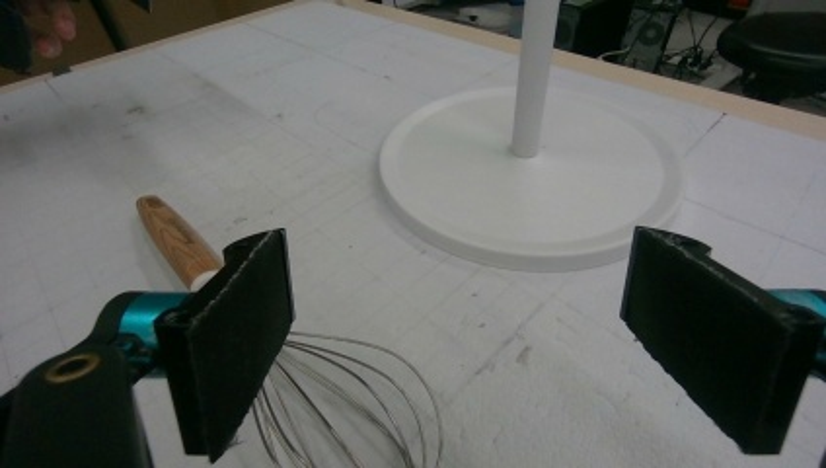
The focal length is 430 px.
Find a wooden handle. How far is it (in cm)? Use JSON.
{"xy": [184, 248], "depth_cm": 23.3}
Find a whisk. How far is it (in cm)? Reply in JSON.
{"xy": [339, 414], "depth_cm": 18.4}
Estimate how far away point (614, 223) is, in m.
0.242
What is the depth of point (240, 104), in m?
0.415
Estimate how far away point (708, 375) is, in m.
0.077
